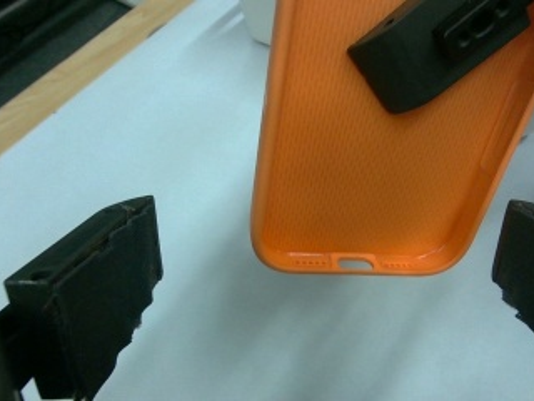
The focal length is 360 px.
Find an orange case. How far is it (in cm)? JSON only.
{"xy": [376, 181], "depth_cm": 11.5}
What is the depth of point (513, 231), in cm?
8.6
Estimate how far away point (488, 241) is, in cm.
22.6
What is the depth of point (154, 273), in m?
0.087
